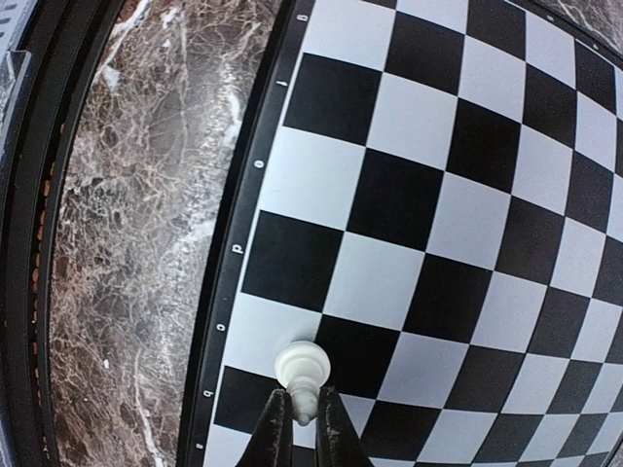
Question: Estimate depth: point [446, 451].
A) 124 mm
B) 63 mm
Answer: A

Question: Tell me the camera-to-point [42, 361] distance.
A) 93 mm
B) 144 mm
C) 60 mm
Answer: B

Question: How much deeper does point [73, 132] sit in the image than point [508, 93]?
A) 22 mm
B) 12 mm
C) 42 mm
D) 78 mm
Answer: A

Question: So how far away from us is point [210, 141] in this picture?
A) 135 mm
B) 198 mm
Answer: A

